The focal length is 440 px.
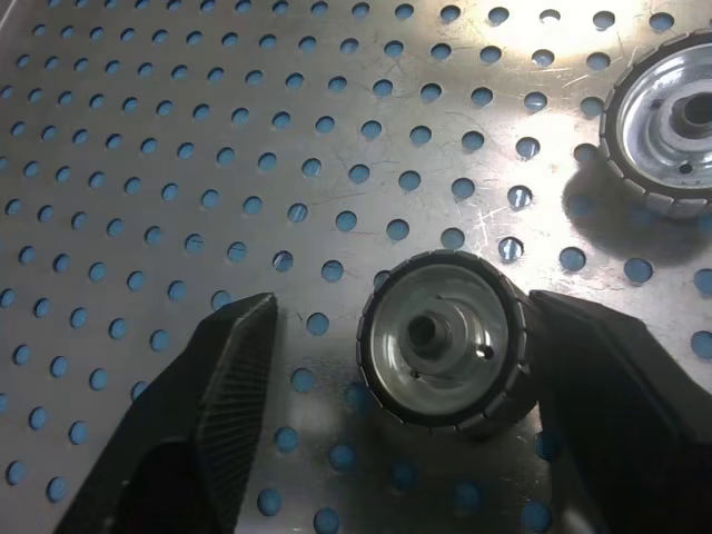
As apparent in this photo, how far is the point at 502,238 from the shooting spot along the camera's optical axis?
0.111 metres

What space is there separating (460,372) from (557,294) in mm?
32

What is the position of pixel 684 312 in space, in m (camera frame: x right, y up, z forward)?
(0.074, -0.010, 0.098)

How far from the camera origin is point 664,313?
0.323 feet

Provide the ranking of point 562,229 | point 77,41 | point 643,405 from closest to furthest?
1. point 643,405
2. point 562,229
3. point 77,41

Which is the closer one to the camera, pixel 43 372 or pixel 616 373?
pixel 616 373

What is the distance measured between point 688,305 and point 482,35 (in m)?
0.093

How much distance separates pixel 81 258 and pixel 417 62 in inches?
4.78

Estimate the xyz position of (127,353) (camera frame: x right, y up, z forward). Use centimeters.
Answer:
(-6.6, -2.4, 12.4)

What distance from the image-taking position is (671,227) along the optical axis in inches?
4.09

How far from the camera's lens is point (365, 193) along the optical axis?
0.402ft

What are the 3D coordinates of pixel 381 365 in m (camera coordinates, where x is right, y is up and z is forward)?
(0.005, -0.020, 0.090)

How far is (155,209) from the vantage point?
137mm

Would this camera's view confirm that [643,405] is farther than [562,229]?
No

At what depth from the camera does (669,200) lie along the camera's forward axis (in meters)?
0.094

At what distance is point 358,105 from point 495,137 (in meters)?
0.042

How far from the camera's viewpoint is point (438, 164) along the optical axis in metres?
0.121

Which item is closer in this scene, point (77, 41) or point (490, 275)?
point (490, 275)

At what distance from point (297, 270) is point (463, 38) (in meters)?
0.086

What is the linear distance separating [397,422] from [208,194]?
8.8cm

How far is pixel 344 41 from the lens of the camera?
0.140 m

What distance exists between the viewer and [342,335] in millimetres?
112

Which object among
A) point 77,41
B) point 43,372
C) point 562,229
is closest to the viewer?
point 562,229
